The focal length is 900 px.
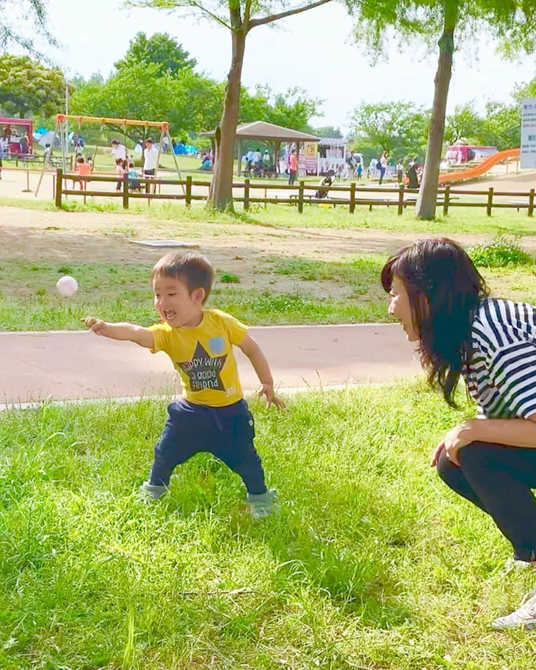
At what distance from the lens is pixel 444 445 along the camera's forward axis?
324 cm

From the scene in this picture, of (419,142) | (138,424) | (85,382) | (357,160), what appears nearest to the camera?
(138,424)

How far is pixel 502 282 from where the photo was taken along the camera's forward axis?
11977 mm

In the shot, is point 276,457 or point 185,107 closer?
point 276,457

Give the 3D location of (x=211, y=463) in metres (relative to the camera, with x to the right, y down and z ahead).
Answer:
(-0.27, 0.62, 4.32)

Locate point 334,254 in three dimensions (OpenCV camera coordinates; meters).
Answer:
(1.14, -1.38, 15.45)

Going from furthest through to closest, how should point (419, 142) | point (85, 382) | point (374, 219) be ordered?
point (419, 142) → point (374, 219) → point (85, 382)

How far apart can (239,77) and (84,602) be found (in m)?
20.8

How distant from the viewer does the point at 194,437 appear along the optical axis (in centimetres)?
374

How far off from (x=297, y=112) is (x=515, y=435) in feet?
228

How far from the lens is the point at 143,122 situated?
27.7 meters

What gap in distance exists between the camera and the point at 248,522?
3.65 m

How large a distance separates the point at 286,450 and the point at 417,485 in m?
0.71

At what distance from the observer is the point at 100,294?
32.8 ft

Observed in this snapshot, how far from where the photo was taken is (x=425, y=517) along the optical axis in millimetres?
3795

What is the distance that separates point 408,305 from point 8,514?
1766mm

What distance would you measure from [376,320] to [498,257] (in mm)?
5940

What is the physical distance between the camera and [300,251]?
52.2ft

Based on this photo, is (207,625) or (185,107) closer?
(207,625)

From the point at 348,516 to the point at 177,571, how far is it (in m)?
0.88

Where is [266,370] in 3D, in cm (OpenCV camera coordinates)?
(-1, 15, 376)

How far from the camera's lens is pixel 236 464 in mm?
3760

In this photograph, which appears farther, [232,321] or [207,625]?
[232,321]
